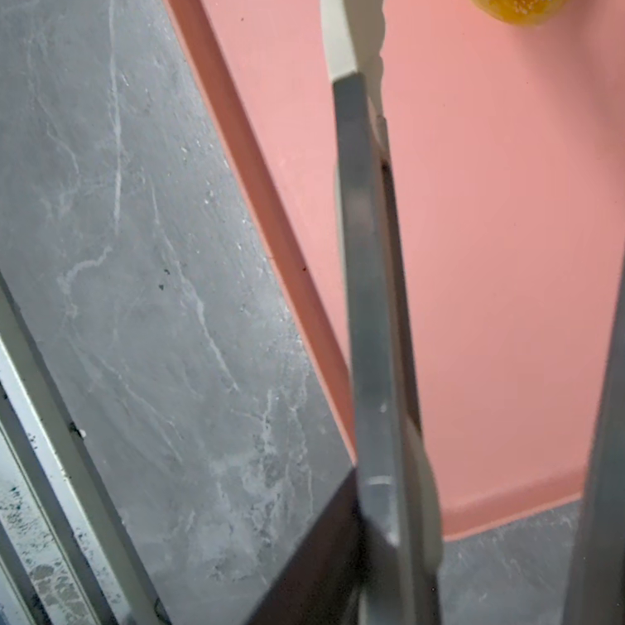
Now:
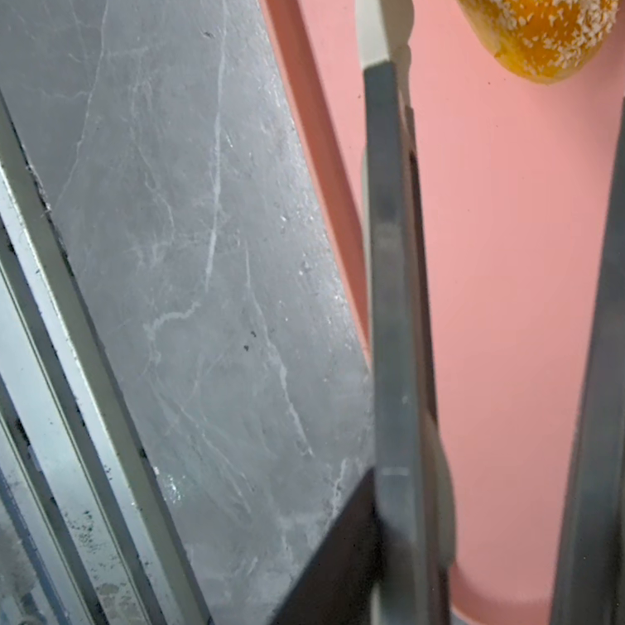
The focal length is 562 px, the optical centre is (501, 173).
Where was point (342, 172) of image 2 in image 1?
[235, 96]
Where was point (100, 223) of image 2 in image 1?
[7, 180]
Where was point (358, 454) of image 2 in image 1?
[282, 382]
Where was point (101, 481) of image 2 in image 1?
[26, 452]
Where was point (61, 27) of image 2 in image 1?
out of view
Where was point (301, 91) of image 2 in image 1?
[186, 17]
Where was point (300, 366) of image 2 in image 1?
[216, 297]
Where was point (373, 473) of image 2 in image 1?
on the gripper
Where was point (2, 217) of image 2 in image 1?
out of view
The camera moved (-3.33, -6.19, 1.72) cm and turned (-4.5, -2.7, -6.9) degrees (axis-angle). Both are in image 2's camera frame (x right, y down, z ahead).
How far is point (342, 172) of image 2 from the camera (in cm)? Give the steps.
In image 1: (235, 96)
Lens distortion: small
Corrected for the turn = (235, 96) rotated by (4.5, 2.7, 6.9) degrees = (276, 23)
Disparity in y = 23 - 172 = -149 px
Pixels from centre = 23 - 173 = -150 px
Depth = (focal length * move down - pixels from centre * move ahead) / disparity = (562 * (-6.19) - (-150) * 1.72) / (-149) = (-3478.78 - (-258)) / (-149) = -3220.78 / (-149) = 21.6 cm
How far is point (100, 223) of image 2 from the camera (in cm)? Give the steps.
In image 1: (7, 180)
Lens distortion: small, but non-square pixels can throw off triangulation
Depth by eye: about 23.4 cm
